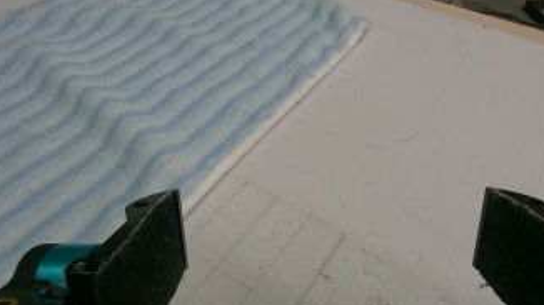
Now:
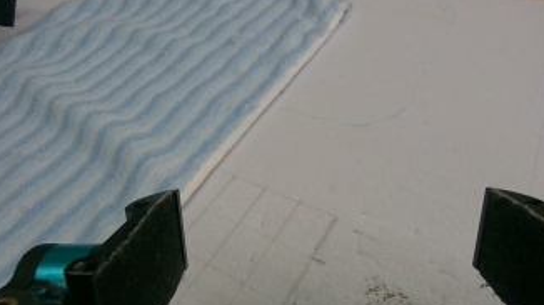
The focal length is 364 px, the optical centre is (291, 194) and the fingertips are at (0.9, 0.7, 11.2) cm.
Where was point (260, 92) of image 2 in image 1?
[277, 100]
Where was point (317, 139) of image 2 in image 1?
[330, 154]
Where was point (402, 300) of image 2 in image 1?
out of view
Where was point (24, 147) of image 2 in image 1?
[32, 125]
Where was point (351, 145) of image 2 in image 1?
[362, 165]
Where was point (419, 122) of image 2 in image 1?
[429, 150]
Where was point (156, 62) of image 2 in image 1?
[173, 55]
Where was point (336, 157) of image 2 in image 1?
[347, 175]
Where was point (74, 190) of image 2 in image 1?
[83, 177]
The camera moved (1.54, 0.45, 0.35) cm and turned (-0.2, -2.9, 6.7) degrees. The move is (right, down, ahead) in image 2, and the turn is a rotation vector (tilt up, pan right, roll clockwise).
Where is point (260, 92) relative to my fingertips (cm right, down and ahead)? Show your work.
Match in image 1: (277, 100)
Lens distortion: small
Corrected for the turn = (277, 100) rotated by (0.2, 2.9, -6.7) degrees = (284, 100)
Shift in x = 284 - 260 = 24 px
Pixels from centre = 284 - 291 = -7 px
Depth = (focal length * move right - pixels from centre * move ahead) / shift = (364 * 1.54 - (-7) * 0.35) / 24 = (560.56 - (-2.45)) / 24 = 563.01 / 24 = 23.5 cm
Right of the camera = (x - centre x) * depth / focal length = (260 - 291) * 23.5 / 364 = -2.0 cm
Down from the camera = (y - centre y) * depth / focal length = (92 - 194) * 23.5 / 364 = -6.6 cm
From the fingertips = (right, down, depth) - fingertips = (-2.0, -6.6, 23.5) - (0.9, 0.7, 11.2) = (-2.9, -7.3, 12.3) cm
If I closed now, would that point be between the fingertips? no
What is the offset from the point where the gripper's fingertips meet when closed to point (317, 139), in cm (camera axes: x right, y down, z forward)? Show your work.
Match in image 1: (330, 154)
Lens distortion: small
Corrected for the turn = (330, 154) rotated by (0.2, 2.9, -6.7) degrees = (344, 147)
Shift in x = 344 - 317 = 27 px
Pixels from centre = 344 - 291 = 53 px
Depth = (focal length * move right - pixels from centre * move ahead) / shift = (364 * 1.54 - 53 * 0.35) / 27 = (560.56 - 18.55) / 27 = 542.01 / 27 = 20.1 cm
Right of the camera = (x - centre x) * depth / focal length = (317 - 291) * 20.1 / 364 = 1.4 cm
Down from the camera = (y - centre y) * depth / focal length = (139 - 194) * 20.1 / 364 = -3.0 cm
From the fingertips = (right, down, depth) - fingertips = (1.4, -3.0, 20.1) - (0.9, 0.7, 11.2) = (0.5, -3.7, 8.9) cm
If I closed now, would that point be between the fingertips? no
